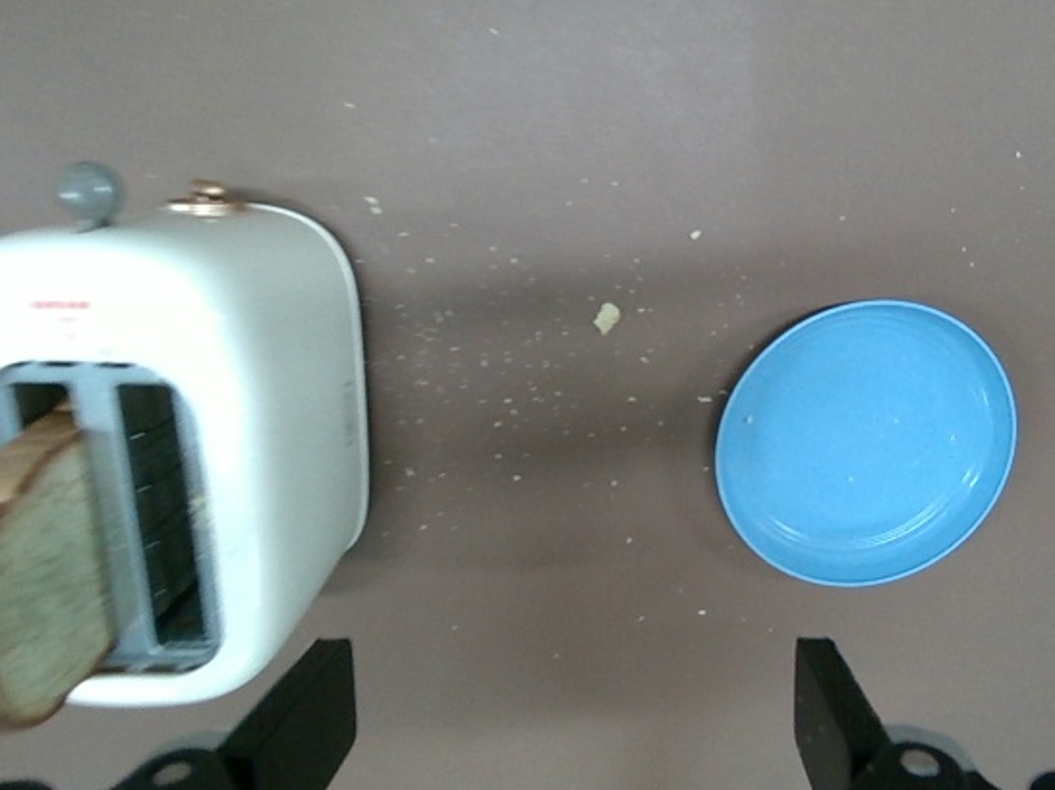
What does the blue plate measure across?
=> Just about 199 millimetres.
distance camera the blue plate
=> Close to 503 millimetres.
